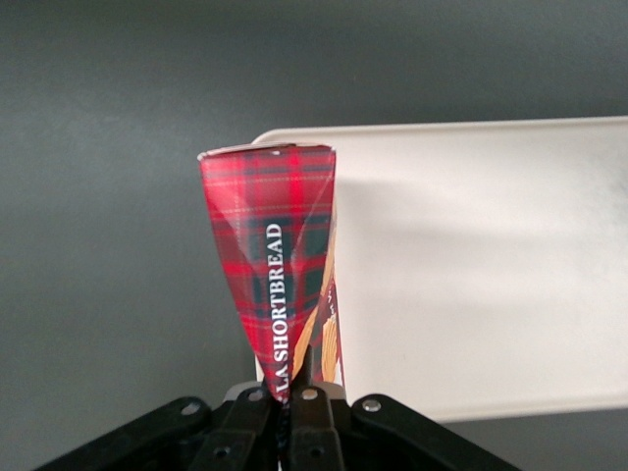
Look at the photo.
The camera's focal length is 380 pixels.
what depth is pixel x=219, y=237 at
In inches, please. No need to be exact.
5 inches
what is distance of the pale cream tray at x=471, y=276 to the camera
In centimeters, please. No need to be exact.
33 centimeters
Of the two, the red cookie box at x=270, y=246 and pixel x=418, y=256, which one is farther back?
Pixel x=418, y=256
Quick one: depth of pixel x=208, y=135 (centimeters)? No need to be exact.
31 centimeters
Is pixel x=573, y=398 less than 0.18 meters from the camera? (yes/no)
No
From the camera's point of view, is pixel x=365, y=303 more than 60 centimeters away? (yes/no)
No
